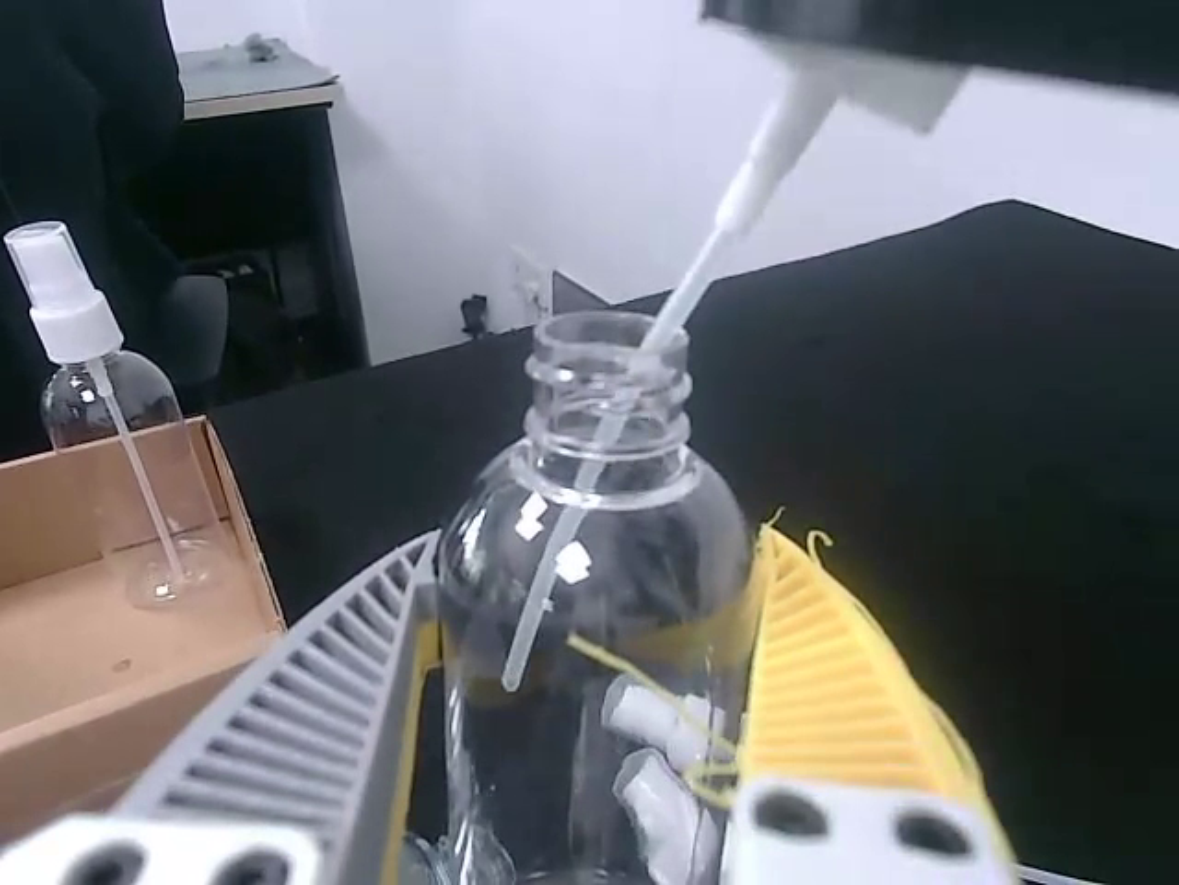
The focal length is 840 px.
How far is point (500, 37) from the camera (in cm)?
148.9
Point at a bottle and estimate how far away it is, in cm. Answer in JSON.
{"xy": [571, 764], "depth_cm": 10.9}
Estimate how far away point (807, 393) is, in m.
0.473
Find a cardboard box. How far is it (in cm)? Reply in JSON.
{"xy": [76, 729], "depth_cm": 20.8}
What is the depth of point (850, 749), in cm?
8.7
